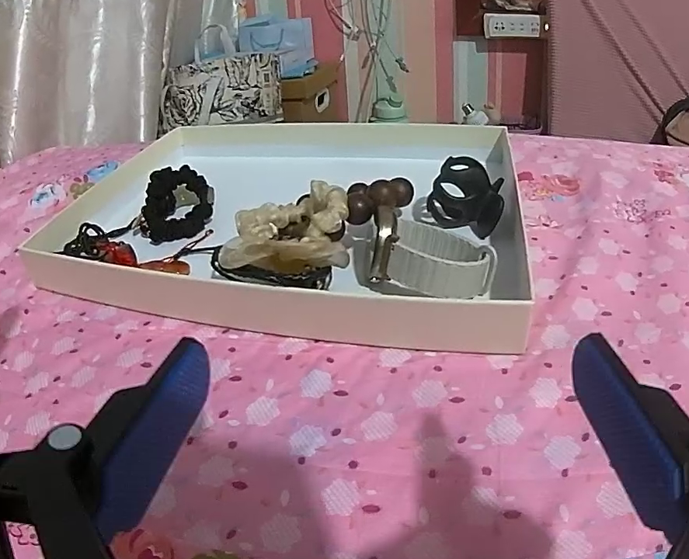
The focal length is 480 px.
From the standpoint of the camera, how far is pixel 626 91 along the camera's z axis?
0.93m

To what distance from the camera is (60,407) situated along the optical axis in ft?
0.68

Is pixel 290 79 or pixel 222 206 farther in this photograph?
pixel 290 79

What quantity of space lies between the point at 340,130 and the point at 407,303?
0.822 feet

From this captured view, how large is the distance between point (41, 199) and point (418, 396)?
38.9cm

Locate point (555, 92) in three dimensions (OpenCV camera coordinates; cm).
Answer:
(49.2, -42.8, 97.1)

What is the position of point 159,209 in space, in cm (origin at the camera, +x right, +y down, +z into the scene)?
(-14.2, -4.9, 34.2)

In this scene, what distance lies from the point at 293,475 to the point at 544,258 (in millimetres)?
196

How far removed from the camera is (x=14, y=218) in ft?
1.23

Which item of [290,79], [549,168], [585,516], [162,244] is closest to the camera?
[585,516]

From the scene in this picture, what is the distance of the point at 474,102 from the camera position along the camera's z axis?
1.16 m

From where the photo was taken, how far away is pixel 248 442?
0.19m

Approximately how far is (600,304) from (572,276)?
1.08 inches

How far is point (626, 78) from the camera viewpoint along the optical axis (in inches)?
36.07

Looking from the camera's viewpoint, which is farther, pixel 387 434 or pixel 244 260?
pixel 244 260

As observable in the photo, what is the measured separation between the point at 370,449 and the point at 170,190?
0.26m

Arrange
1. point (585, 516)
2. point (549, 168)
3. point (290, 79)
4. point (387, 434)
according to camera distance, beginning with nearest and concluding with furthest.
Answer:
1. point (585, 516)
2. point (387, 434)
3. point (549, 168)
4. point (290, 79)

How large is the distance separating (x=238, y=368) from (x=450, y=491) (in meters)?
0.12

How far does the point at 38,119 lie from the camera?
591 mm

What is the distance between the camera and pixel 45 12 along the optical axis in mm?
503

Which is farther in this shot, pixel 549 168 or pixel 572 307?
pixel 549 168

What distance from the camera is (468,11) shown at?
102.6 cm

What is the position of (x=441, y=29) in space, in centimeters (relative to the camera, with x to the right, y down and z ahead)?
(24.0, -62.9, 106.9)
